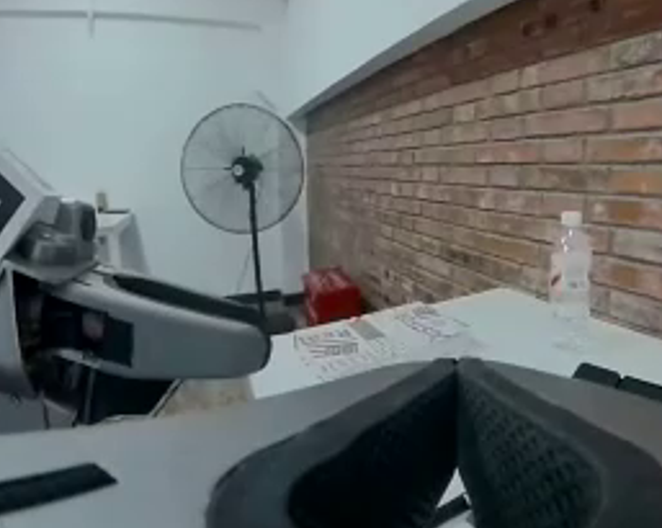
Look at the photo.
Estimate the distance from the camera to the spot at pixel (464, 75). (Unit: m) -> 0.95
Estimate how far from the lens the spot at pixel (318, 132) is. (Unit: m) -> 2.56
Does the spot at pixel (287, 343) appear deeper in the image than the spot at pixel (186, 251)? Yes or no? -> no
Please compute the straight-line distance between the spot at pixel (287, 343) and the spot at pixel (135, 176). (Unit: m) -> 2.60
